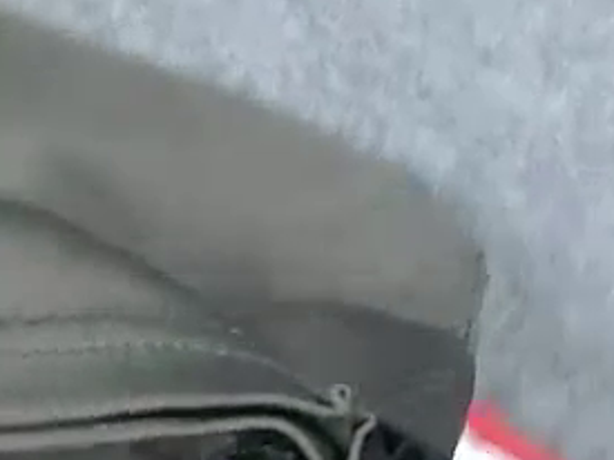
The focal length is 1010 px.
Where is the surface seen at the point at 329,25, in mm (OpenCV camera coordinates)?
(7, -62, 316)

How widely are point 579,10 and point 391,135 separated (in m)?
0.078

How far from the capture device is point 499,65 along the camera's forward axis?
1.065ft

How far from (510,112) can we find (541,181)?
0.080 ft

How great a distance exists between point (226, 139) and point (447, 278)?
0.071m

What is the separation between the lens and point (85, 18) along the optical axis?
305mm

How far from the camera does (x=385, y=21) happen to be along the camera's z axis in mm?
320

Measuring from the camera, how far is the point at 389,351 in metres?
0.267

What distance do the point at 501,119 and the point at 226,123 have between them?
96 millimetres

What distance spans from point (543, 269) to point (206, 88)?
0.120m

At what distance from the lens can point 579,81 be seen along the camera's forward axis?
329mm

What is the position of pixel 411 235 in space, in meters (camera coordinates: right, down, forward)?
(0.029, 0.002, 0.283)

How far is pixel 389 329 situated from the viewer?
0.270 metres

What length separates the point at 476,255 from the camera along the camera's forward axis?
303 mm

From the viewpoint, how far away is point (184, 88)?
27.5 cm

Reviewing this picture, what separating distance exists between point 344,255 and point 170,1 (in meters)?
0.096

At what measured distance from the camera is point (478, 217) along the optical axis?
317 mm

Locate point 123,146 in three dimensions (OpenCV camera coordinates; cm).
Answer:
(-4.6, -2.1, 26.4)
